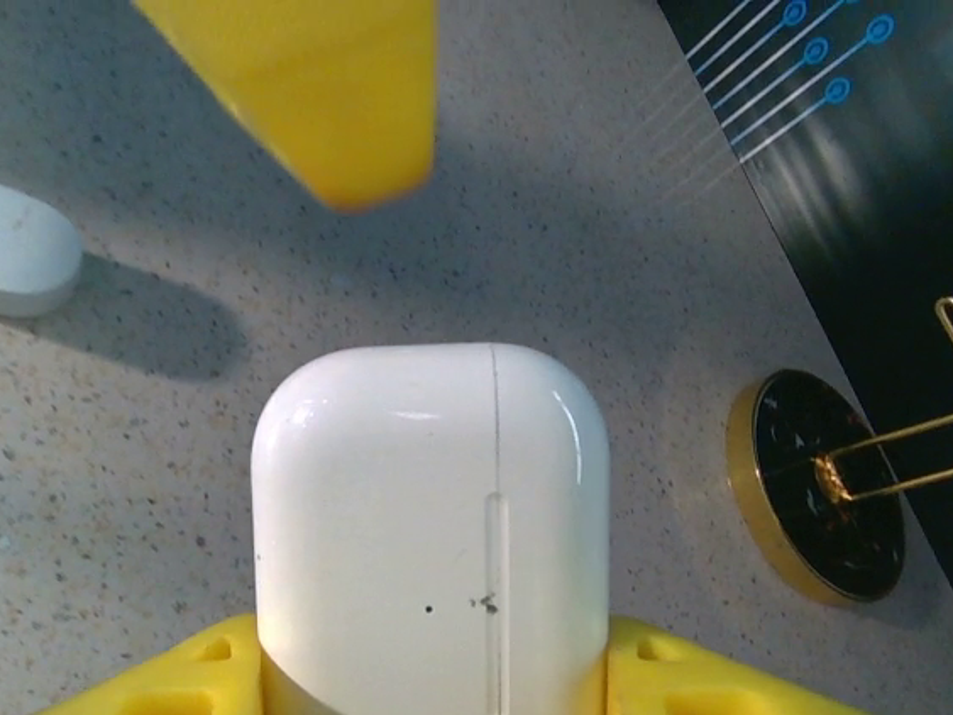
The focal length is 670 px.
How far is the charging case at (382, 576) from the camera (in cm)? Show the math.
Real span ~ 4.2 cm
Opposite edges: (256, 576), (606, 576)
Span in the image = 606 - 256 = 350 px
Distance from the camera = focal length * real span / span in the image = 670 * 4.2 / 350 = 8.0 cm
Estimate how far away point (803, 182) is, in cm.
53.3
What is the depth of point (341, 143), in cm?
8.5
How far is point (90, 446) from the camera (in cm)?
23.7
